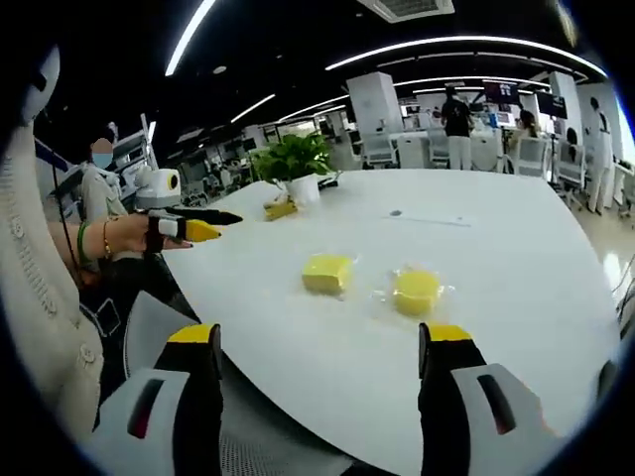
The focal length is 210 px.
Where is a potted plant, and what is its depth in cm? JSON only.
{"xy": [292, 163], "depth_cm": 77.4}
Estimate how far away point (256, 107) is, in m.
4.778
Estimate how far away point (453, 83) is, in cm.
385.6
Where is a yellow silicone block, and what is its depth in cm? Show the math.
Location: (327, 272)
Edges: (304, 270), (348, 276)
Apparent size = √((348 − 304)² + (276 − 270)²) = 44 px
Real size ≈ 9.3 cm
Depth = focal length × real size / apparent size = 210 × 9.3 / 44 = 44.4 cm
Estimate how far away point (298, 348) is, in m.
0.311
